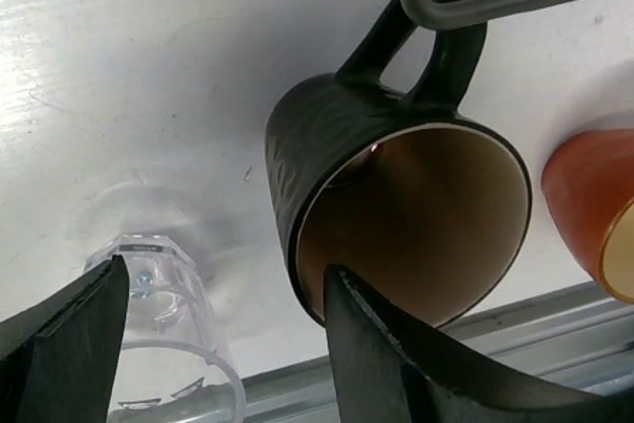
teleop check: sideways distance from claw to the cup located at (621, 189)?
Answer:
13.7cm right
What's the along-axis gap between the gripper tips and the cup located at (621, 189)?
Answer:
around 4.8cm
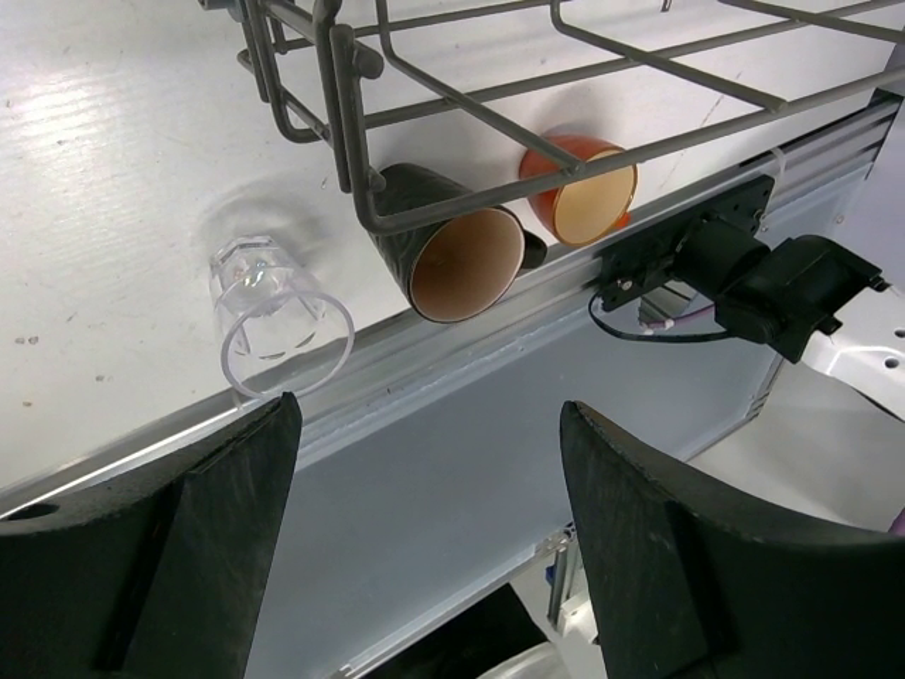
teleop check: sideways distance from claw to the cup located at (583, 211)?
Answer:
8.4cm right
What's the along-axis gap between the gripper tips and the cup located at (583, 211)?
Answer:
around 19.6cm
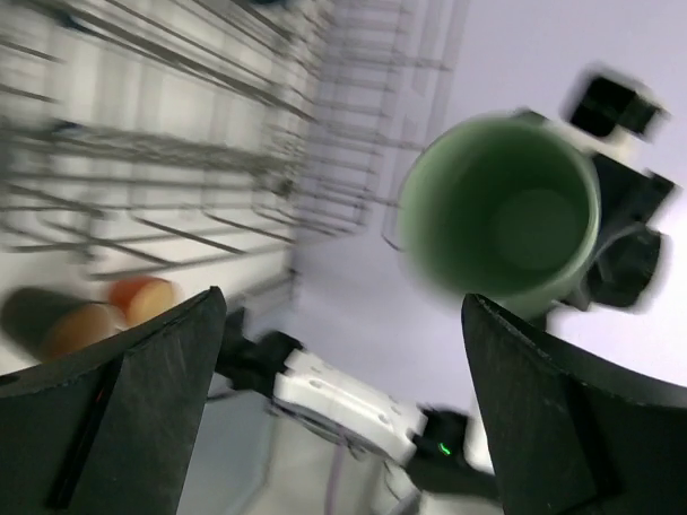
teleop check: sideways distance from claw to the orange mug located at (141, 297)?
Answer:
21.9cm left
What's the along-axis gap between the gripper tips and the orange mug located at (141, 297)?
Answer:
around 16.1cm
